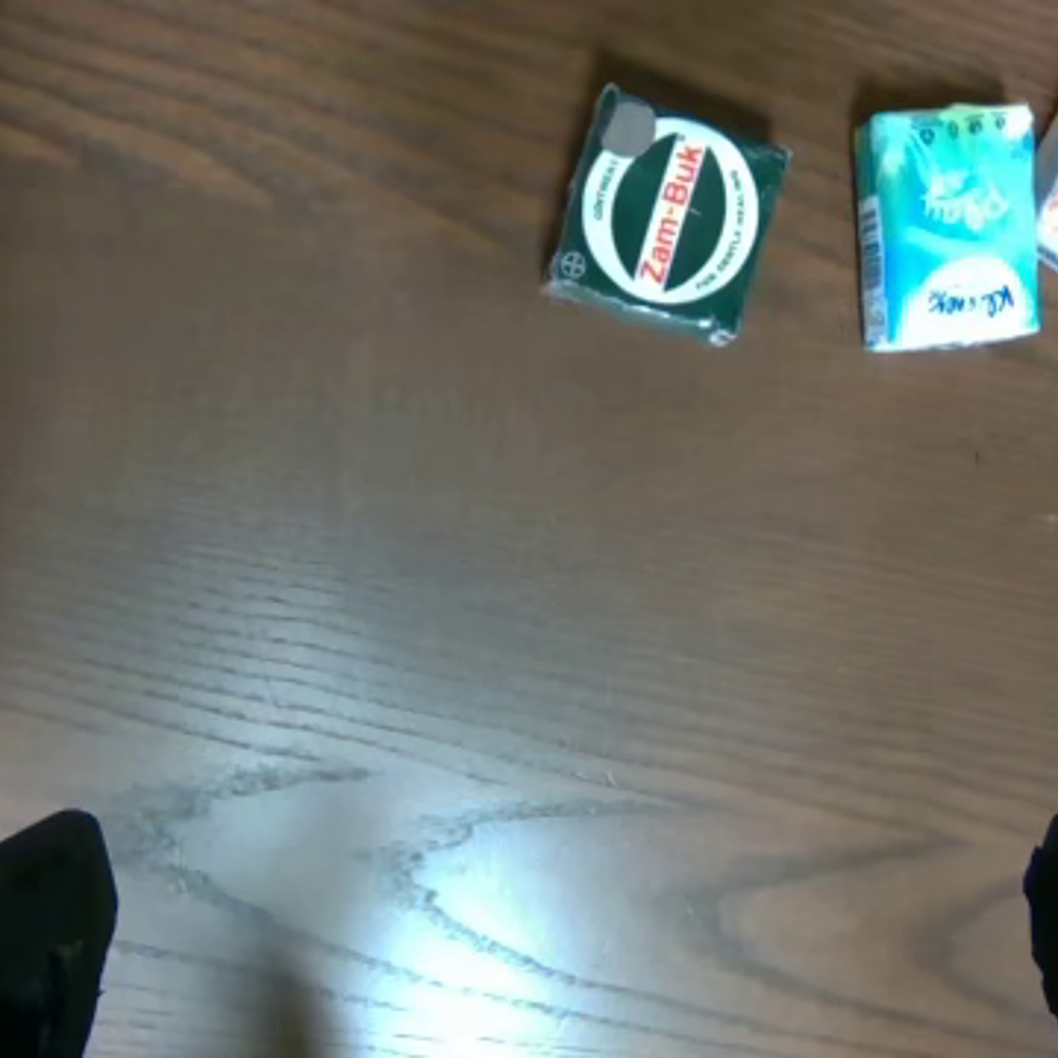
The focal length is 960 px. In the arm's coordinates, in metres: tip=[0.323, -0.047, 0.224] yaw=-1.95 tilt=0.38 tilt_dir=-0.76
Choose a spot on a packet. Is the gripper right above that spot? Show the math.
Packet: pixel (944, 160)
Where the gripper would land: (457, 557)
Gap right in the image ≈ 0.151 m
Gap up in the image ≈ 0.130 m
Image right, in the arm's axes = (cos(yaw), sin(yaw)) = (cos(-1.95), sin(-1.95)) = (-0.370, -0.929)
Image up, in the arm's axes = (-sin(yaw), cos(yaw)) = (0.929, -0.370)
Move = gap right × image right + gap up × image up = 0.151 × (-0.370, -0.929) + 0.130 × (0.929, -0.370) = (0.065, -0.188) m
New position = tip + move = (0.323, -0.047) + (0.065, -0.188) = (0.388, -0.235) m
Length of the move = √(0.065² + (-0.188)²) = 0.199 m
Lined up (within 0.02 m)? 0.199 ≥ 0.02, so no
